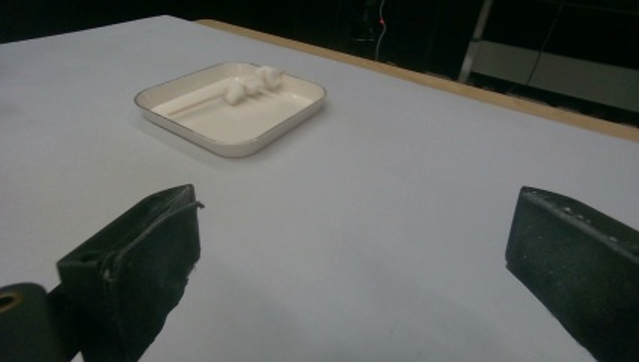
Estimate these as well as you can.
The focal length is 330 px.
1. How far is it from the point at (x=267, y=343) over to the tray at (x=297, y=115)? Report lengths in millimetres. A rough figure will do.
Close to 204 mm.
2. distance camera the point at (x=77, y=204)
Report lengths in millimetres. A rough figure will do.
225 mm or so.
3. Quick check: how far is the point at (x=262, y=53) from the point at (x=131, y=130)? Report lengths in millimetres. A rough figure will do.
It's about 256 mm.
4. camera to the tray at (x=297, y=115) distance pls
Report lengths in millimetres. A rough figure will do.
Somewhere near 306 mm.
5. how far behind the point at (x=145, y=139), depth-wise, is the point at (x=262, y=53)? Report lengths in millimetres. A rough figure will do.
Roughly 200 mm.
6. Estimate the distance that separates the point at (x=341, y=156) and the point at (x=577, y=139). Report lengths in millimetres. A rough figure will do.
Straight line: 249 mm.
